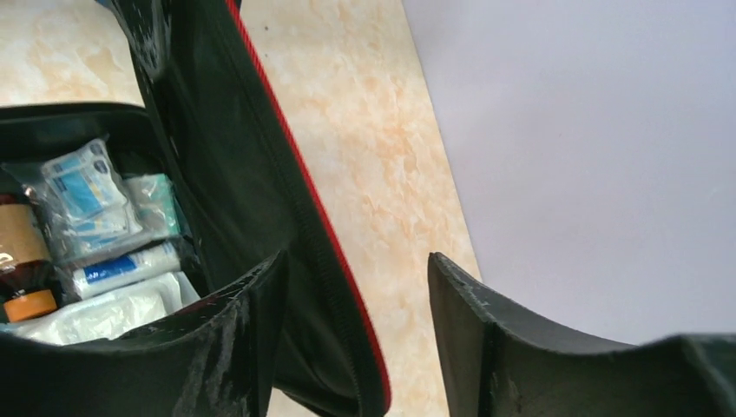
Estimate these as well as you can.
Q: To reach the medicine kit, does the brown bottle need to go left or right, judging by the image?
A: right
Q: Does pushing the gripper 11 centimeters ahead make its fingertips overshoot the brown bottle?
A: yes
